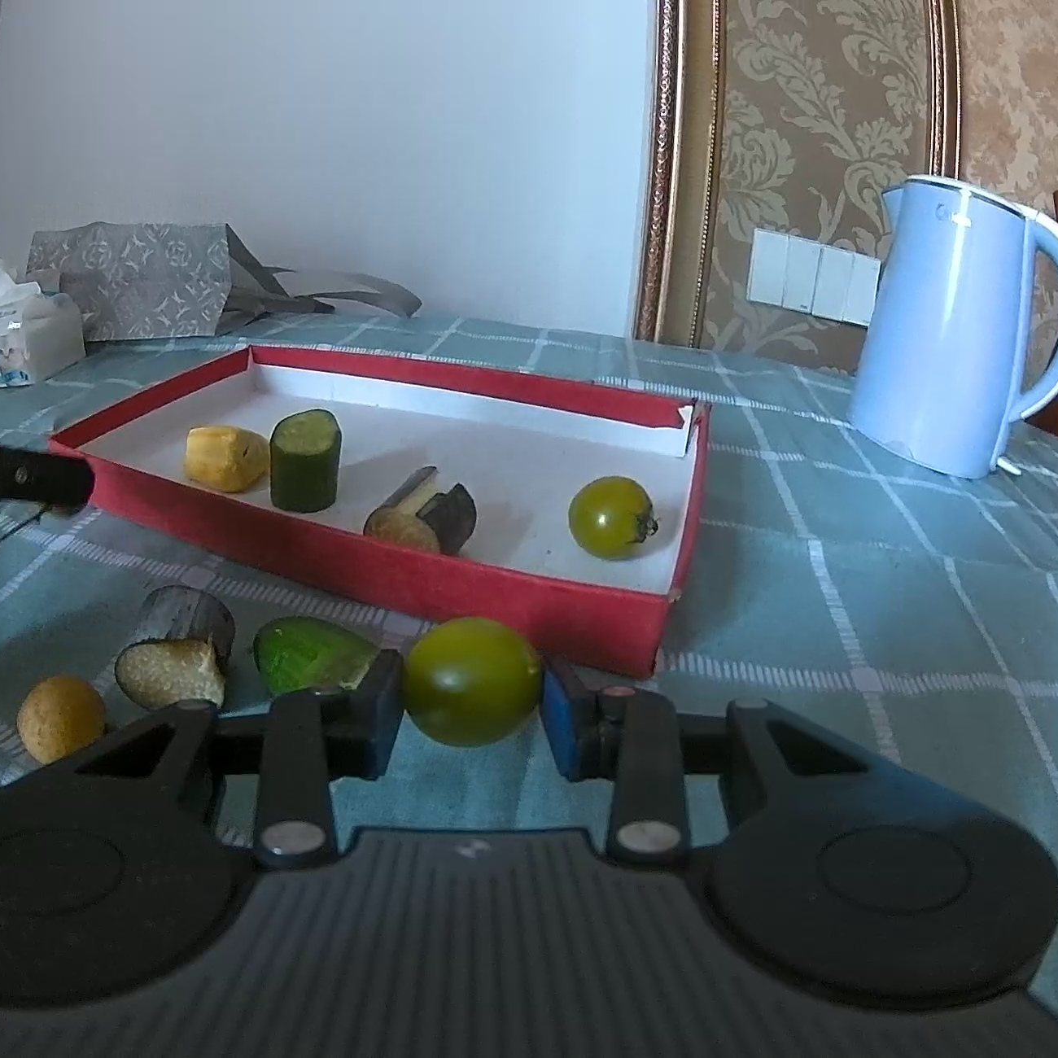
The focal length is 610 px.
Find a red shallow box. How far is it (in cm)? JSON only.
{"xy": [518, 439], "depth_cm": 35.4}
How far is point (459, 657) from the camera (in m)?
0.13
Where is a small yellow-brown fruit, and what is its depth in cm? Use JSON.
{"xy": [62, 714], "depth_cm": 13.9}
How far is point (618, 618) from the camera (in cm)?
18.4
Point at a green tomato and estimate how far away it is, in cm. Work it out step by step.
Position in the image: (473, 677)
Opposite edges: (472, 618), (472, 745)
Span in the image = 745 - 618 = 127 px
True span: about 2.9 cm
Distance = focal length * true span / span in the image = 610 * 2.9 / 127 = 13.9 cm
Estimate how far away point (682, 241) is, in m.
0.61
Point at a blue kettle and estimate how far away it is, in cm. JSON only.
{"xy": [938, 395], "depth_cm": 36.2}
